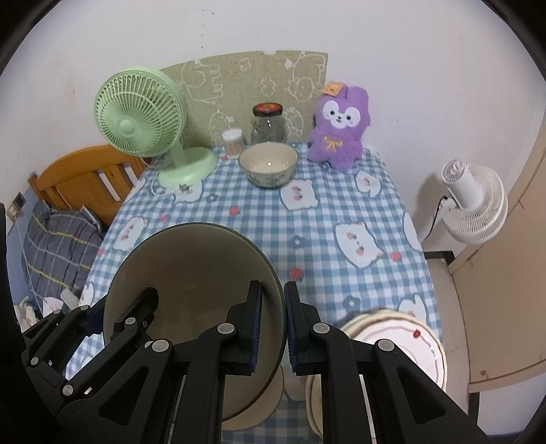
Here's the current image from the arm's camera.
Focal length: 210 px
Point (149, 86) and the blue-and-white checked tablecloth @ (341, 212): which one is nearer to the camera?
point (149, 86)
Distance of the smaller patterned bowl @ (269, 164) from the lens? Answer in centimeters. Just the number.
46.2
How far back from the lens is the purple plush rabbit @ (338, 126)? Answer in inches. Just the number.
16.7
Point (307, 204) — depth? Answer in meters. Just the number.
0.425
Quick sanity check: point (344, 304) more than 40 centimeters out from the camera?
No.
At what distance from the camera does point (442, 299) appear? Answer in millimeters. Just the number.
942
